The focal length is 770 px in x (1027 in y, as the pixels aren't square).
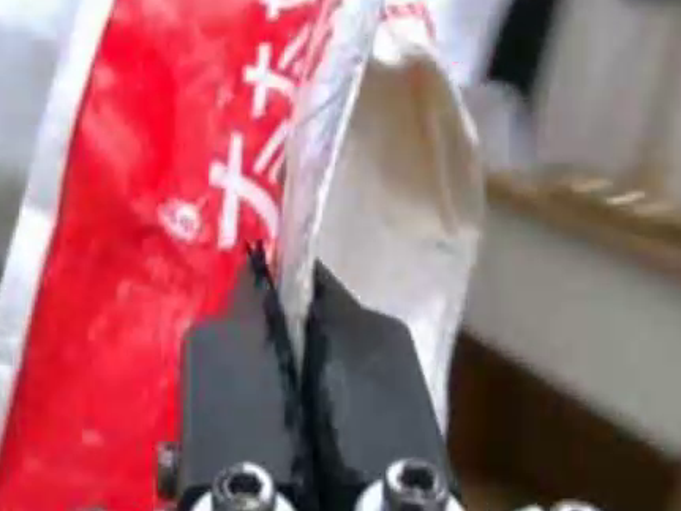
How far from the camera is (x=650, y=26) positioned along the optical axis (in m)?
1.32

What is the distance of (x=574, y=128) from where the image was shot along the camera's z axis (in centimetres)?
138.3

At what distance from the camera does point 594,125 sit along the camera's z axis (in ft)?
4.46

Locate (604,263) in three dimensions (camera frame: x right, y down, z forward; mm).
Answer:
(312, 9, 997)

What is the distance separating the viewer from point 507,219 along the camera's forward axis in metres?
1.08

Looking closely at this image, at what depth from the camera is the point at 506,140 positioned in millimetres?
1357

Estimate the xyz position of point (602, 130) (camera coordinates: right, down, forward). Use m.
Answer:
(0.418, -0.150, 1.351)

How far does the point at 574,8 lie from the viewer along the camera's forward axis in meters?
1.40

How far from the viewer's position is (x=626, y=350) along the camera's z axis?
97.7 centimetres

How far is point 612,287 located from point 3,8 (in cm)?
73.2

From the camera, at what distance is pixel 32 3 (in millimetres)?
667

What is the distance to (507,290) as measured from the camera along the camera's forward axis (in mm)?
1080

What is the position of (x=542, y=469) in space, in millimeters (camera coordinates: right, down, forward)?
(314, 257, 1282)
